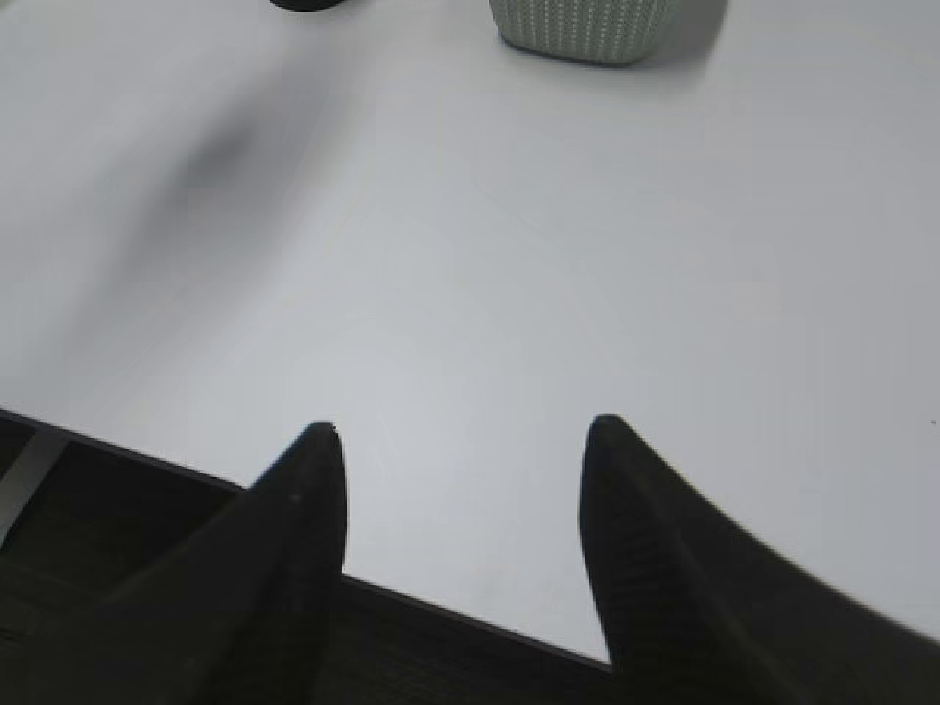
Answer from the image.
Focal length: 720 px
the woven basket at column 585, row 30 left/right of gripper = right
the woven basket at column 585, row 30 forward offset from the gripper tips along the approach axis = 433 mm
